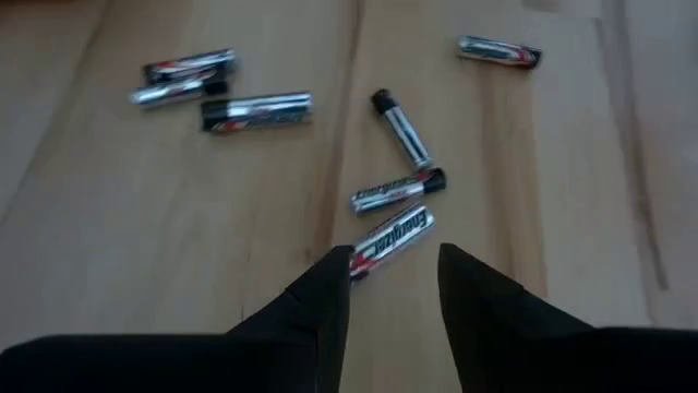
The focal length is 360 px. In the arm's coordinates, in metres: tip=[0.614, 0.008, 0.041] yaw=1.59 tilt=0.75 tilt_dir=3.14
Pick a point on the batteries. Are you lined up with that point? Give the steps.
Batteries: pixel (389, 237)
Going straight down, the gripper lands at: (375, 280)
Offset right in the picture: about 0.006 m
Offset up in the picture: about 0.017 m
Picture right, in the arm's axes = (cos(yaw), sin(yaw)) = (cos(1.59), sin(1.59)) = (-0.019, 1.000)
Picture up, in the arm's axes = (-sin(yaw), cos(yaw)) = (-1.000, -0.019)
Move = offset right * picture right + offset up * picture up = 0.006 * (-0.019, 1.000) + 0.017 * (-1.000, -0.019) = (-0.017, 0.006) m
Target = tip + move = (0.614, 0.008) + (-0.017, 0.006) = (0.597, 0.014) m
Distance to move = sqrt((-0.017)^2 + 0.006^2) = 0.018 m
Lined up (within 0.02 m)? 0.018 < 0.02, so yes
